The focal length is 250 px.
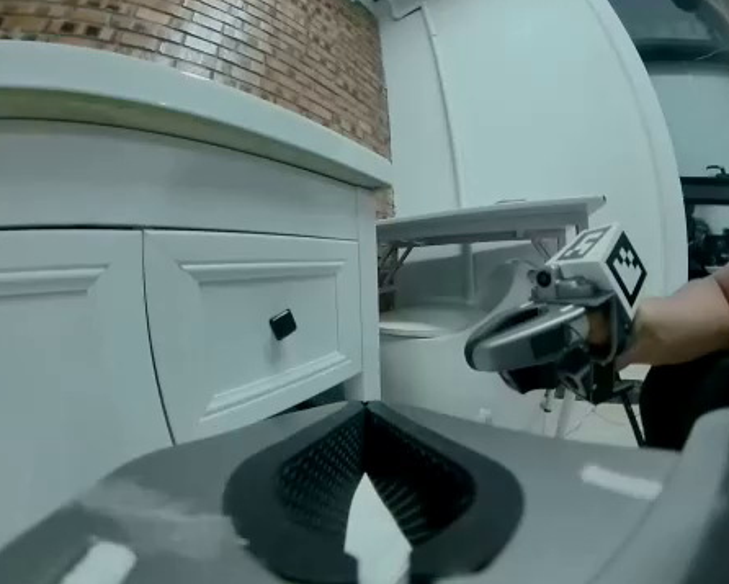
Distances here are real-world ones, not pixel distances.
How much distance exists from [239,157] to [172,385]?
0.248 metres

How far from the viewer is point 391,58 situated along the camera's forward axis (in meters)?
1.163

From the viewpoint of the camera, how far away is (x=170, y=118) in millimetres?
151

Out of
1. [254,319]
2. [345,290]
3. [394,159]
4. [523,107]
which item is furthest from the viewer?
[394,159]

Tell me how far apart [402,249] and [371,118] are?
0.722 m

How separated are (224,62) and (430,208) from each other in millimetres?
1069

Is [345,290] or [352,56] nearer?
[345,290]

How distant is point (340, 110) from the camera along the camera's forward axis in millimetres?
950

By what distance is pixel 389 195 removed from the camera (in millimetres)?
1255

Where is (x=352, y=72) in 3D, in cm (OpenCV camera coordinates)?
(-5.1, -111.9, 99.0)

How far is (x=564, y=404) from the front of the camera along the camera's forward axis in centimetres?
55.8

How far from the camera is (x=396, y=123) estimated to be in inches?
47.91

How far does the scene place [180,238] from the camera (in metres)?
0.192

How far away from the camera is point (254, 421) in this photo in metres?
0.262

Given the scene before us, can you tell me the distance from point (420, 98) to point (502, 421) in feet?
5.006

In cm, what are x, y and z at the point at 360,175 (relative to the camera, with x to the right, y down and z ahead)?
(-0.5, -17.7, 35.1)

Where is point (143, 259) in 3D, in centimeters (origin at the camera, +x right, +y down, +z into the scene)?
(-19.4, -2.6, 16.9)

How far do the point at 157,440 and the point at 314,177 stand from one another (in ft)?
1.193

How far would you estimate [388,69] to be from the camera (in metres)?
1.185

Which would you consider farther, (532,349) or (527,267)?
(527,267)

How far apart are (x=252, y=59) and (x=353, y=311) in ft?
3.111

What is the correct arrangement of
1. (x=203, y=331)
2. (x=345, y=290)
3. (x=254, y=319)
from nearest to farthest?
(x=203, y=331)
(x=254, y=319)
(x=345, y=290)

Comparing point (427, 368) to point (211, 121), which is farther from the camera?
point (427, 368)
